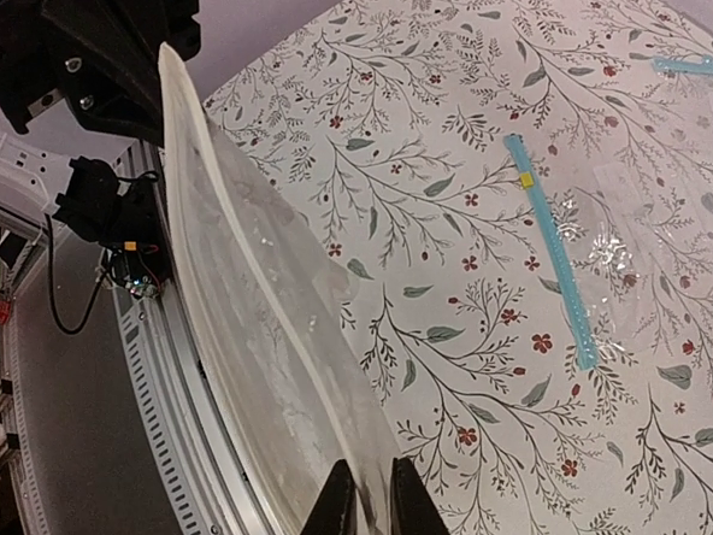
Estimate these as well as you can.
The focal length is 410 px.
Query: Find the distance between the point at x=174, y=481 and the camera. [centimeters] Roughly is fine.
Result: about 39 centimeters
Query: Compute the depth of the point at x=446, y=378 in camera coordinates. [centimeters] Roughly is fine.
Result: about 32 centimeters
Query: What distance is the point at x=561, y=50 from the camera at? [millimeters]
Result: about 385 millimeters
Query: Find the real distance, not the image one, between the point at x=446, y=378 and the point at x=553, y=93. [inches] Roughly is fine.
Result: about 12 inches
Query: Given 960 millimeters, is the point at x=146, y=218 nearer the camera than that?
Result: yes
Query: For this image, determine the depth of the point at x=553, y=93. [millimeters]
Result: about 372 millimeters
